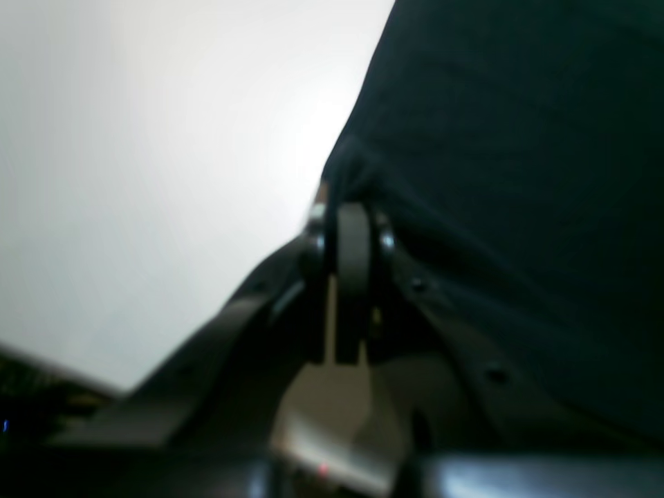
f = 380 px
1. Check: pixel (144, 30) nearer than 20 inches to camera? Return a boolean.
True
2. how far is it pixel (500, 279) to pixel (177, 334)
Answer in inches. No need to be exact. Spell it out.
Six inches
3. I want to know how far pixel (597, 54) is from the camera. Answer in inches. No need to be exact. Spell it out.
Nine inches
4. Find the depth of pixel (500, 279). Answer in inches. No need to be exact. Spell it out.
Seven inches
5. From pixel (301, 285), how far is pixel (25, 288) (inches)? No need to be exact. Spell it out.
Seven inches
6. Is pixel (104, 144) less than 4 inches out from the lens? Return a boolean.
False
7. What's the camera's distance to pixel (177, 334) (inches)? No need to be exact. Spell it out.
Seven inches
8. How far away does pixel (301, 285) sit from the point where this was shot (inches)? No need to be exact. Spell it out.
Four inches
